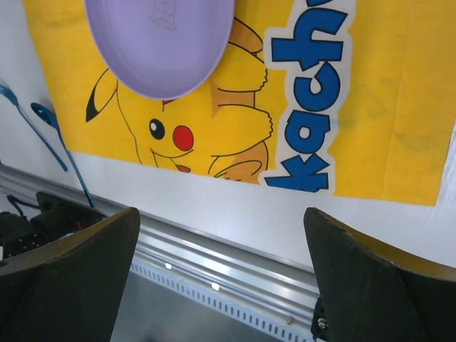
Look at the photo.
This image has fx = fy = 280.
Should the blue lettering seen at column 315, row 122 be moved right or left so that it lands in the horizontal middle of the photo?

left

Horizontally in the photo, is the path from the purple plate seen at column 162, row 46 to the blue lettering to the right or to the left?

right

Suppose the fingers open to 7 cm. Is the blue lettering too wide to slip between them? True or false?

False.

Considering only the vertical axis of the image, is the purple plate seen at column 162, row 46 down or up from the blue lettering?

up

